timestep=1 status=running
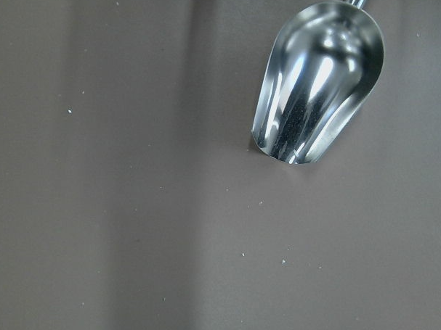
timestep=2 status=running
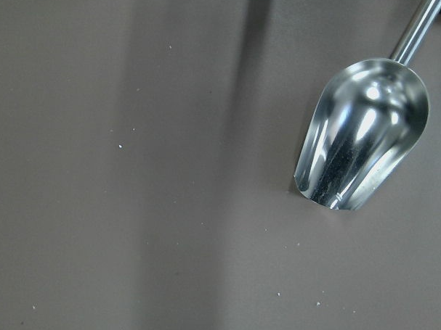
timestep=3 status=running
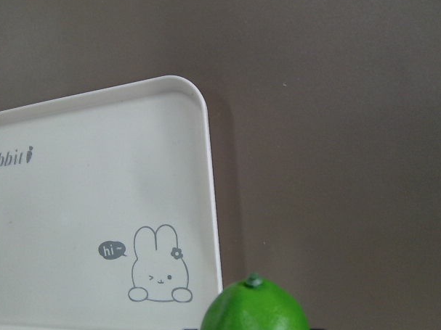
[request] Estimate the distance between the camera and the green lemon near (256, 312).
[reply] 0.130 m
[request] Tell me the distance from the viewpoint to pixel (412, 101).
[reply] 0.225 m
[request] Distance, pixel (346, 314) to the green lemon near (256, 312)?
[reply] 0.135 m
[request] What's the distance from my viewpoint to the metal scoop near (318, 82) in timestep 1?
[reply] 0.309 m
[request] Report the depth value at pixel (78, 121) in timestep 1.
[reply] 0.338 m
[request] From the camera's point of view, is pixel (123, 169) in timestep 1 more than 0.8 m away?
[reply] no
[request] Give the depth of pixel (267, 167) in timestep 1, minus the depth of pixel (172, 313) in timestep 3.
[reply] 0.057 m
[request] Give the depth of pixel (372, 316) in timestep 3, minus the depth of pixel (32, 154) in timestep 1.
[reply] -0.113 m
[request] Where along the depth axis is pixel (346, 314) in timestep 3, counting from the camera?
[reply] 0.233 m
